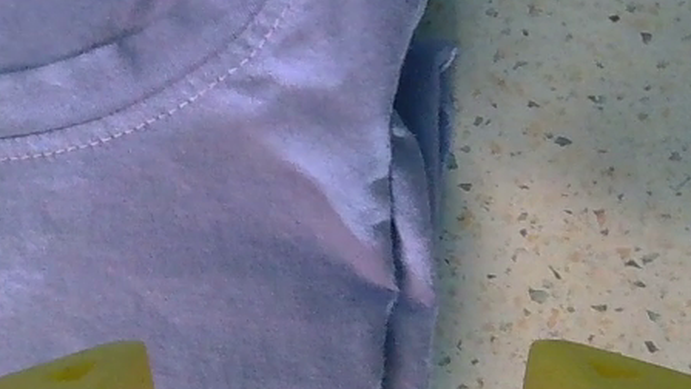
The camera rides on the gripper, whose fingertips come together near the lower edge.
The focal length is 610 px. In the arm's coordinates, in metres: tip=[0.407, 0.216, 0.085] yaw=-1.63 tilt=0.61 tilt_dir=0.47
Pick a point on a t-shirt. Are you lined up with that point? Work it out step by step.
T-shirt: at (162, 133)
Going straight down, the gripper lands at: (406, 307)
Gap right in the picture ≈ -0.057 m
Gap up in the picture ≈ 0.041 m
Picture right, in the arm's axes = (cos(yaw), sin(yaw)) = (cos(-1.63), sin(-1.63)) = (-0.059, -0.998)
Picture up, in the arm's axes = (-sin(yaw), cos(yaw)) = (0.998, -0.059)
Move = gap right * picture right + gap up * picture up = -0.057 * (-0.059, -0.998) + 0.041 * (0.998, -0.059) = (0.044, 0.054) m
Target = tip + move = (0.407, 0.216) + (0.044, 0.054) = (0.451, 0.270) m
Length of the move = sqrt(0.044^2 + 0.054^2) = 0.070 m
Lined up (within 0.02 m)? 0.070 >= 0.02, so no
